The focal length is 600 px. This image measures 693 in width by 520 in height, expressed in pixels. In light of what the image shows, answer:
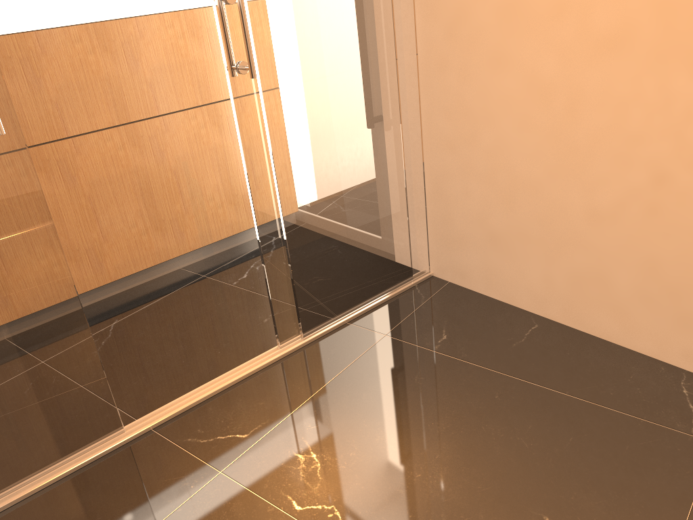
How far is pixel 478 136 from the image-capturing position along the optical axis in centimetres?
269

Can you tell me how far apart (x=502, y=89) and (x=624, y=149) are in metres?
0.57

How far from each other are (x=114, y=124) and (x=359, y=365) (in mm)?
1844

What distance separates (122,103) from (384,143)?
1450mm

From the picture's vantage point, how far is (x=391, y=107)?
2.76 meters

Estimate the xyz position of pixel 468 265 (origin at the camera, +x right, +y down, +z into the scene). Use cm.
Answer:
(62, 3, 303)

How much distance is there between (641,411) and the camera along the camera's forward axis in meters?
2.15

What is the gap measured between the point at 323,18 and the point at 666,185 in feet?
4.72

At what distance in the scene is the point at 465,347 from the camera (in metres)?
2.63

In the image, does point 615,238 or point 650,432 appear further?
point 615,238

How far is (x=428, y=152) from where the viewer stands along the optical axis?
2961 millimetres

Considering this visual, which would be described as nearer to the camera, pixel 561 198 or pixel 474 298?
pixel 561 198

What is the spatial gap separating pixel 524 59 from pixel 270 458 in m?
1.81

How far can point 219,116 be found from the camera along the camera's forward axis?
3568 millimetres

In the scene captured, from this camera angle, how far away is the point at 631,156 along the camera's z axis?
2190 mm

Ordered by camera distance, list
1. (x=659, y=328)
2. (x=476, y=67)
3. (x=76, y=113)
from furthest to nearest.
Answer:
(x=76, y=113) > (x=476, y=67) > (x=659, y=328)

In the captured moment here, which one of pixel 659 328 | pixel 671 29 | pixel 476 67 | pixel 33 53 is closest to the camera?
pixel 671 29

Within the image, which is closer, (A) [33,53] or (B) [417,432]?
(B) [417,432]

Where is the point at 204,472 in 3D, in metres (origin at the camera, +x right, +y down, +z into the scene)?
(-0.50, 0.75, 2.12)

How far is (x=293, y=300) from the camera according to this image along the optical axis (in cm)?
272

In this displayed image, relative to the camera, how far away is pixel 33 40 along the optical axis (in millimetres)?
2846

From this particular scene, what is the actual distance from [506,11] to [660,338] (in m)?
1.42

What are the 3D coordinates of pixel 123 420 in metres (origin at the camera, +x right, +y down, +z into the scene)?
(-0.90, 0.65, 2.44)
